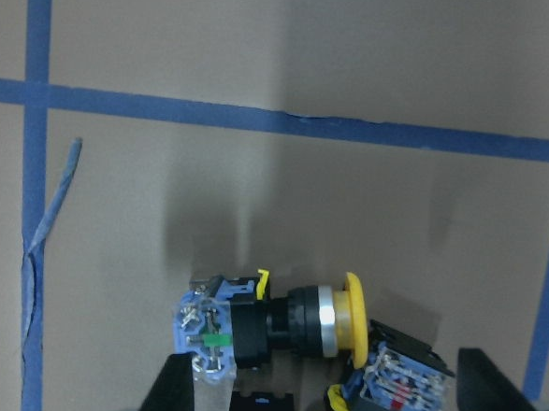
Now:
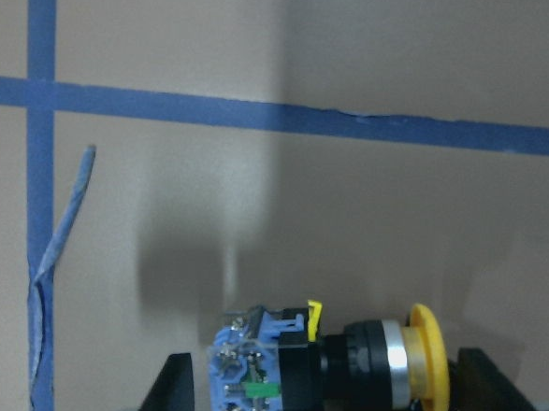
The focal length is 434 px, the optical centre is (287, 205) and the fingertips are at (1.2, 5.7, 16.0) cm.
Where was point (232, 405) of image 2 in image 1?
[193, 354]
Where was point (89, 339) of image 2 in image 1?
[74, 303]
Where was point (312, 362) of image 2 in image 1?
[257, 317]
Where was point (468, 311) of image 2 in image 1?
[393, 281]
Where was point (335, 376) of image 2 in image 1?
[277, 330]
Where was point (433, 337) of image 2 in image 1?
[356, 297]
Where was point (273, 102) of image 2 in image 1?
[232, 104]
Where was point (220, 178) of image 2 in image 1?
[187, 167]
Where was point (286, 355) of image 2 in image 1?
[236, 311]
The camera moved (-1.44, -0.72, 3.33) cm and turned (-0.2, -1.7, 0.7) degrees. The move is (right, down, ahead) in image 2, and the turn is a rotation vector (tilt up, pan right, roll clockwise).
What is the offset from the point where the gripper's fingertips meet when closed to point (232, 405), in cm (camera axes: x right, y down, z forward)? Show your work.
Match in image 1: (193, 354)
Lens distortion: small
Corrected for the turn = (193, 354) rotated by (0.2, 1.7, -0.7) degrees = (208, 352)
Shift in y = 352 - 405 = -53 px
Pixels from centre = 352 - 205 = 147 px
Depth = (focal length * move down - pixels from centre * move ahead) / shift = (434 * (-0.72) - 147 * 3.33) / (-53) = (-312.48 - 489.51) / (-53) = -801.99 / (-53) = 15.1 cm
Right of the camera = (x - centre x) * depth / focal length = (232 - 287) * 15.1 / 434 = -1.9 cm
Down from the camera = (y - centre y) * depth / focal length = (405 - 205) * 15.1 / 434 = 7.0 cm
From the fingertips = (right, down, depth) - fingertips = (-1.9, 7.0, 15.1) - (1.2, 5.7, 16.0) = (-3.1, 1.3, -0.9) cm
Would closing now pinch that exact spot? maybe
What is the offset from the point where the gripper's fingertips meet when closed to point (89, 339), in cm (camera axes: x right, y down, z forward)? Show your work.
Match in image 1: (74, 303)
Lens distortion: small
Corrected for the turn = (74, 303) rotated by (0.2, 1.7, -0.7) degrees = (91, 303)
Shift in y = 303 - 339 = -36 px
Pixels from centre = 303 - 205 = 98 px
Depth = (focal length * move down - pixels from centre * move ahead) / shift = (434 * (-0.72) - 98 * 3.33) / (-36) = (-312.48 - 326.34) / (-36) = -638.82 / (-36) = 17.7 cm
Right of the camera = (x - centre x) * depth / focal length = (89 - 287) * 17.7 / 434 = -8.1 cm
Down from the camera = (y - centre y) * depth / focal length = (339 - 205) * 17.7 / 434 = 5.5 cm
From the fingertips = (right, down, depth) - fingertips = (-8.1, 5.5, 17.7) - (1.2, 5.7, 16.0) = (-9.3, -0.2, 1.7) cm
Would closing now pinch that exact spot? no
